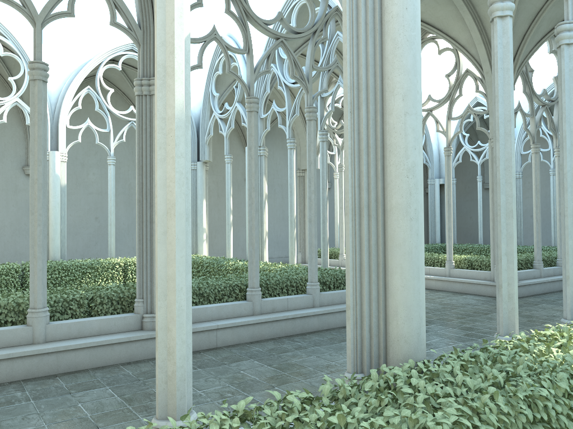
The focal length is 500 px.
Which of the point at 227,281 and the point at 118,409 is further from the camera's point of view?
the point at 227,281

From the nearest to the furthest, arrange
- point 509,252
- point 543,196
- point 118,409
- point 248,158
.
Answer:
point 509,252
point 118,409
point 248,158
point 543,196

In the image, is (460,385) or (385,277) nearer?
(460,385)

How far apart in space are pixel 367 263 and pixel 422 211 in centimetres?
54

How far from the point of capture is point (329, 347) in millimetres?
7521

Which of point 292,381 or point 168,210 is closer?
point 168,210

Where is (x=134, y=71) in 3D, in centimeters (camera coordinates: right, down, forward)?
(-537, -505, 1754)

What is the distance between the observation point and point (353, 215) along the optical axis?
11.6 ft

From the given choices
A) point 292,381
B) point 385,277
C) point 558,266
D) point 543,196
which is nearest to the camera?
point 385,277

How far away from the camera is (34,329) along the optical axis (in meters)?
6.43

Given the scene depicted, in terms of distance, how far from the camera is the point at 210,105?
53.8ft

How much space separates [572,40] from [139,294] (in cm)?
639

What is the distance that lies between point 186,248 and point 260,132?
1117cm

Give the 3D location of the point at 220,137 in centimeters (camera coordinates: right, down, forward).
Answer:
(-298, -346, 2232)

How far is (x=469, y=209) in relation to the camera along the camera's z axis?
28.1 meters

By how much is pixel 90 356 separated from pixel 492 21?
20.2ft

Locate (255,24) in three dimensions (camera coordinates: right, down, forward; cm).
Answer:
(-54, -333, 866)

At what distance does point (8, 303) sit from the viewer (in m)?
6.71

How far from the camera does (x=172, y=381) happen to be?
2709 mm

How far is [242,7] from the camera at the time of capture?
27.8 feet

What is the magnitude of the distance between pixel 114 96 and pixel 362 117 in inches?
715

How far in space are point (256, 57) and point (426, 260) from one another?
8.05 m

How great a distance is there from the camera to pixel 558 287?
13593 millimetres
